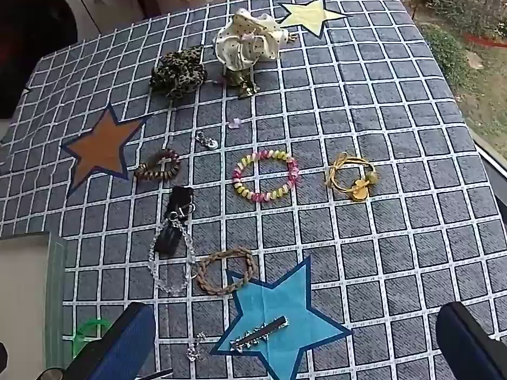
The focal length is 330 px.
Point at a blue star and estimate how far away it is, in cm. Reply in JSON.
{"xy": [259, 301], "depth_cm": 32.5}
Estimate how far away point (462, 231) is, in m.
0.34
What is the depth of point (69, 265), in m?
0.35
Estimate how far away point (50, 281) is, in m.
0.31
